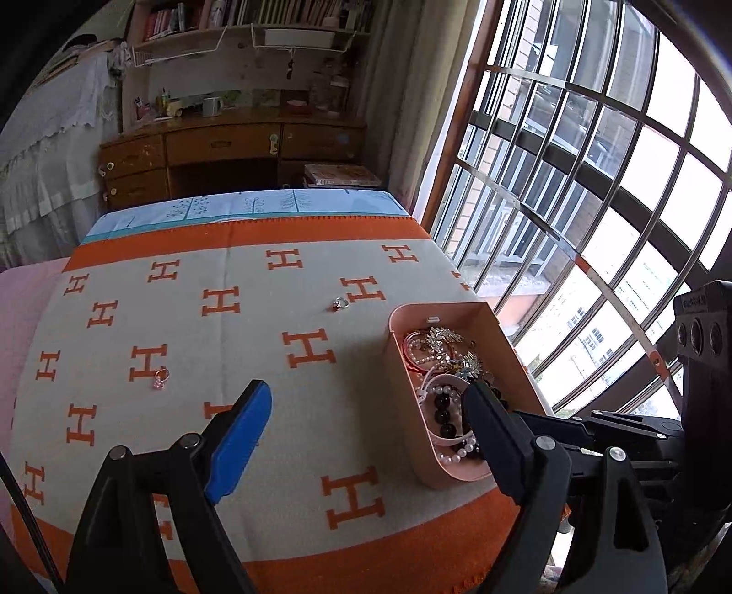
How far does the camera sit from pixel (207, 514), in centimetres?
4.4 centimetres.
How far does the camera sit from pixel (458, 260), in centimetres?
97.7 centimetres.
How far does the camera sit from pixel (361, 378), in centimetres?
26.3 centimetres.
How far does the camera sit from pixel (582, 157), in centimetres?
43.3 centimetres.
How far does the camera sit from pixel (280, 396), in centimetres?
23.3 centimetres.
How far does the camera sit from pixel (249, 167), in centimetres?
100.9 centimetres.
